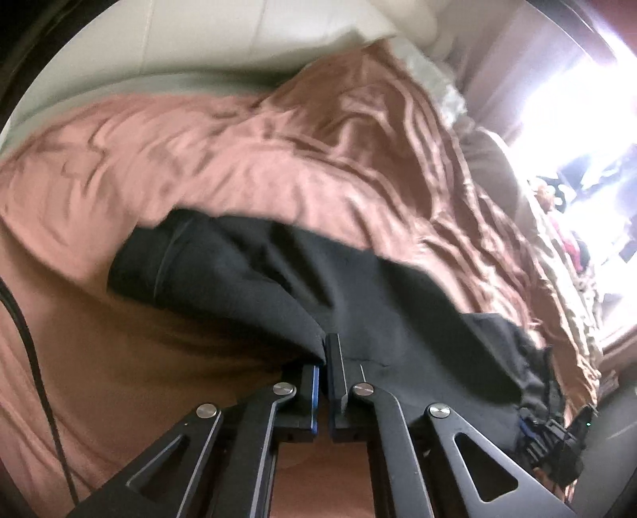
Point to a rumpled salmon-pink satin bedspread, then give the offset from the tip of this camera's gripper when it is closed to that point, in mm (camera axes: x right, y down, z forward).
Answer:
[247, 152], offset (-85, -181, 122)

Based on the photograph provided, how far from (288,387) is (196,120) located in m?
0.343

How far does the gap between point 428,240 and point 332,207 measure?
0.173 meters

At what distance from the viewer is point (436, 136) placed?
0.456 metres

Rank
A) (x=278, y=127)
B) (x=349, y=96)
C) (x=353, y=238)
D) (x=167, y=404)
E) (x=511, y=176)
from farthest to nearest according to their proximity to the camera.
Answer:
(x=511, y=176)
(x=349, y=96)
(x=278, y=127)
(x=353, y=238)
(x=167, y=404)

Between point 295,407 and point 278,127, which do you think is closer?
point 295,407

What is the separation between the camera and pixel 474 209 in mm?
466

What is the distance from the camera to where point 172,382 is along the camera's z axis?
10.6 centimetres

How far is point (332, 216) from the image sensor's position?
0.259 meters

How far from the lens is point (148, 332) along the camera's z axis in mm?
112

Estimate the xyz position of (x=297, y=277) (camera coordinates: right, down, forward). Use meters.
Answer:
(-0.014, 0.001, 0.155)

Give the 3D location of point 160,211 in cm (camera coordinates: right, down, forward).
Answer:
(-13.1, -5.3, 16.5)

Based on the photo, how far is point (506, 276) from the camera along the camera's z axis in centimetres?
46.9

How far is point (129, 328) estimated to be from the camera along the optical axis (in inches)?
4.26

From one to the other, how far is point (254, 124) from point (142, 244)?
259 mm

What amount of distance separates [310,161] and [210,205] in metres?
0.165

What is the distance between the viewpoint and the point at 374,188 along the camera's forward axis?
35.0cm

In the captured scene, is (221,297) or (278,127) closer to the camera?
(221,297)
